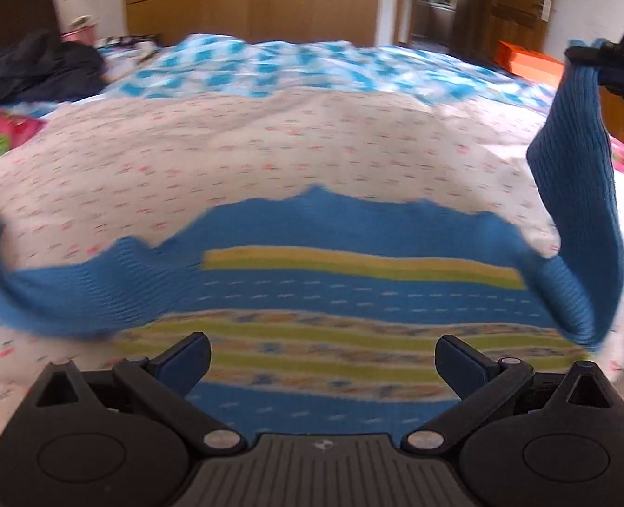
In camera coordinates, the sweater near x=343, y=296 has a depth of 25.2 centimeters.
The z-distance from the camera to the spot at pixel x=304, y=285 is 25.7 centimeters.
The camera is separated from the spot at pixel x=283, y=15 by 180.6 centimeters.
The z-distance from the camera to the spot at pixel x=249, y=120 is 46.0 centimeters.
The spot at pixel x=108, y=145 lies at roughly 44.6 centimeters from the camera.
From the look of it, the spot at pixel x=221, y=388 is 19.4 centimeters from the camera.
The range from the camera to the spot at pixel x=343, y=310 is 24.4 centimeters.
The distance between the camera and the spot at pixel x=409, y=51 comes out to 99.5 centimeters.
